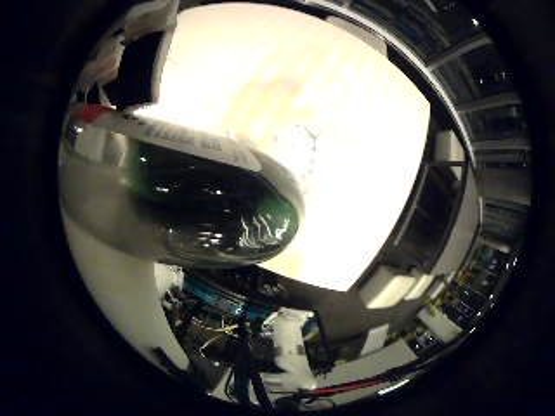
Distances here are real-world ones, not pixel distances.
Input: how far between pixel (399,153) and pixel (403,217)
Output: Pixel (399,153) and pixel (403,217) sit about 1171 mm from each other.
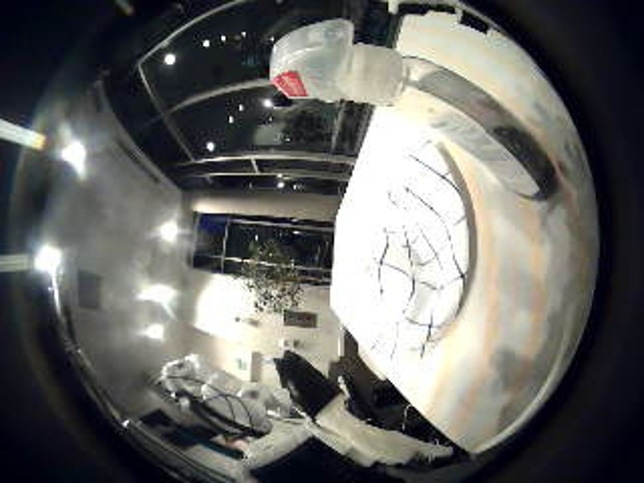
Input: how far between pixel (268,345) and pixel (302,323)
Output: Pixel (268,345) and pixel (302,323) sit about 938 mm from each other.
